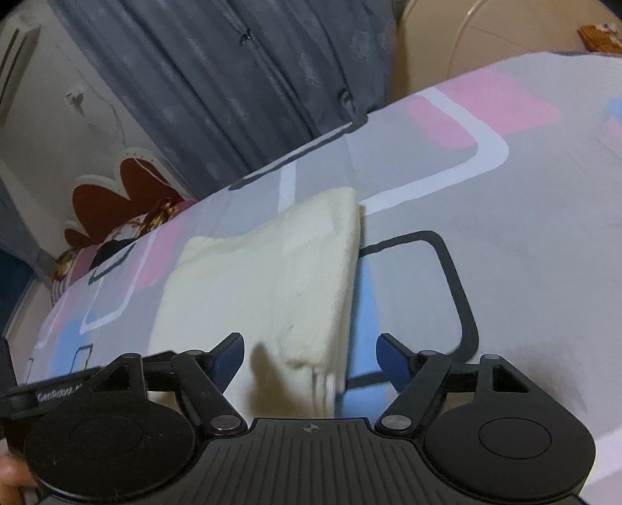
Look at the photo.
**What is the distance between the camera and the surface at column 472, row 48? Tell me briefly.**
Looks like 0.771 m.

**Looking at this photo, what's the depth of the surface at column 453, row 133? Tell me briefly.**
Its depth is about 0.246 m.

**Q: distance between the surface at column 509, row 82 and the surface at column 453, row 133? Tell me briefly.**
Around 0.140 m, point to point.

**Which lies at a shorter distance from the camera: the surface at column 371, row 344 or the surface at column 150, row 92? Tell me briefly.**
The surface at column 371, row 344, I think.

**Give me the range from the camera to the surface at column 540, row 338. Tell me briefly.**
0.111 m.

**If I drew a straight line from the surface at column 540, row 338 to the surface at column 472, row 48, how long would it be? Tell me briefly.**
1.266 m or so.

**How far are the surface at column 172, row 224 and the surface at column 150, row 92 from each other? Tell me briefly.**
About 0.964 m.

